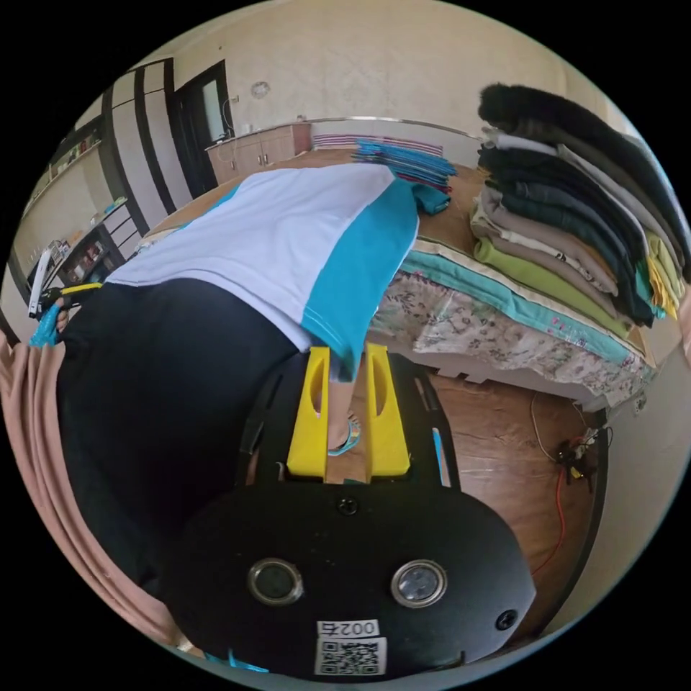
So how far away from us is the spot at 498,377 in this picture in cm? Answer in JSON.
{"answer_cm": 67.1}
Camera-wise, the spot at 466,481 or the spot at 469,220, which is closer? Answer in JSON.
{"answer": "spot at 469,220"}
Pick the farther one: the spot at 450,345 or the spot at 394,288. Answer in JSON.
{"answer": "spot at 450,345"}
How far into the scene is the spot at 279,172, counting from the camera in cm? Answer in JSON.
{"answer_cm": 44.4}
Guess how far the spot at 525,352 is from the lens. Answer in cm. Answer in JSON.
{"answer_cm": 41.5}
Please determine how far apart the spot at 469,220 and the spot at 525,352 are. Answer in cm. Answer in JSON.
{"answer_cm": 39.0}
